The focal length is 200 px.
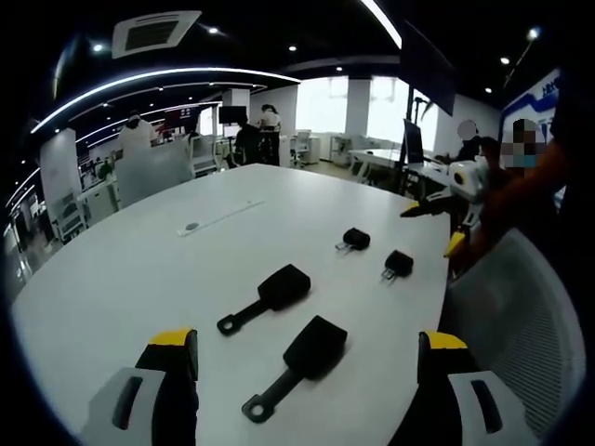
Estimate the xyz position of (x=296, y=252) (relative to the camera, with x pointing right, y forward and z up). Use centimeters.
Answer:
(-2.2, 40.7, -3.0)

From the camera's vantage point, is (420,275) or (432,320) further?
(420,275)

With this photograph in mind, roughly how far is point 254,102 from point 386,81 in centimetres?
460.7

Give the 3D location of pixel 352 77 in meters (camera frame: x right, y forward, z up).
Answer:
(1.177, 3.694, 4.090)

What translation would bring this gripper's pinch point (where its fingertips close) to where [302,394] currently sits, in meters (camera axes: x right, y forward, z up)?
(-0.008, 0.058, -0.121)

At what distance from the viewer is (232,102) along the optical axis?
486.8 centimetres

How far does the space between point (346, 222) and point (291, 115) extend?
5.886 metres

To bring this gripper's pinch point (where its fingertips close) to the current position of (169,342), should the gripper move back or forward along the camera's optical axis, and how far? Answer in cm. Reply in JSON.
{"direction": "back", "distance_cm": 5.1}

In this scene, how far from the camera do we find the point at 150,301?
259mm

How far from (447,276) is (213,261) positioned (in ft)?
1.634

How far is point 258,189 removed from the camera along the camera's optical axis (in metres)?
0.751

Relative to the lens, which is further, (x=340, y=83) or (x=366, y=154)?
(x=340, y=83)

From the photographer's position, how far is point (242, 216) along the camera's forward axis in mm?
546

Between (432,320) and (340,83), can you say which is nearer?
(432,320)

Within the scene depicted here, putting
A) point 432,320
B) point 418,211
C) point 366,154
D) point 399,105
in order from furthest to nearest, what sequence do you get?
point 399,105 → point 366,154 → point 418,211 → point 432,320

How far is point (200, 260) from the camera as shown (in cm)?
36.8

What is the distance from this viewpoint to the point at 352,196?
2.323ft

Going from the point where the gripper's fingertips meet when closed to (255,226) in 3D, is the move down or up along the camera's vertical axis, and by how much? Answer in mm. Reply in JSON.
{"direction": "up", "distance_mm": 88}

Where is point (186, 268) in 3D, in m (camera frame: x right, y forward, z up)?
(-0.243, 0.343, -0.063)

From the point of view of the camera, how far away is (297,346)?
0.678ft

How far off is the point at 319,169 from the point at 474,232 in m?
4.303

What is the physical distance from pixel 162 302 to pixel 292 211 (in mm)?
422

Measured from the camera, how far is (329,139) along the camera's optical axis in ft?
15.615

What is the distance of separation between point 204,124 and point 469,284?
7.321 meters

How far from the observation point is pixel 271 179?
87.6cm

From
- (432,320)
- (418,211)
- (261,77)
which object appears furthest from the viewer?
(261,77)

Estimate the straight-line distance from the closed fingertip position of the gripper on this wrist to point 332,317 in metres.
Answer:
0.172
